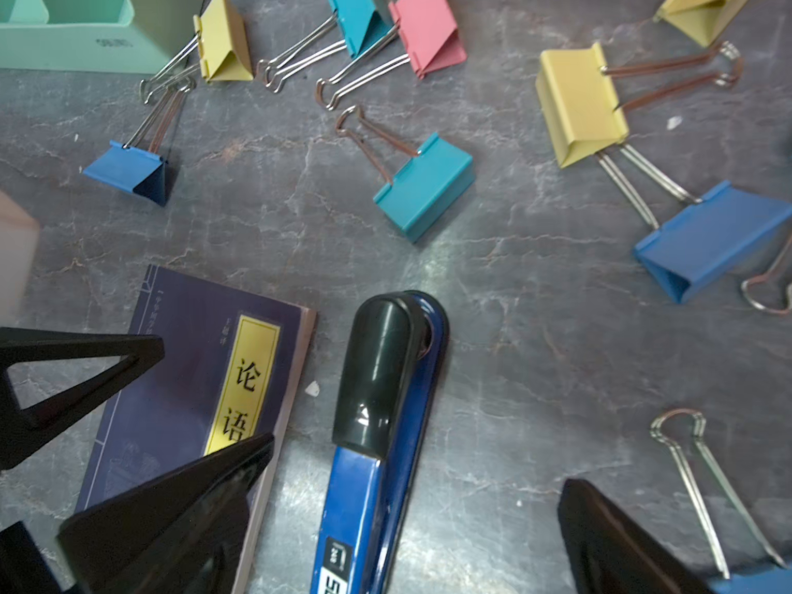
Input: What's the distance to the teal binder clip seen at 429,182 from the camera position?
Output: 19.3 cm.
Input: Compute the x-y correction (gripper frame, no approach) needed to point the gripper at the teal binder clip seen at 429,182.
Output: 1.6 cm to the right and 5.9 cm up.
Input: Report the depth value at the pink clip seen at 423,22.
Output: 21.0 cm.
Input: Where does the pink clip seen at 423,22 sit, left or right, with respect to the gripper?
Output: Right.
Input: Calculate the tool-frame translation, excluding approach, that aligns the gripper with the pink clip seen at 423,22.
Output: 1.3 cm to the right and 13.7 cm up.
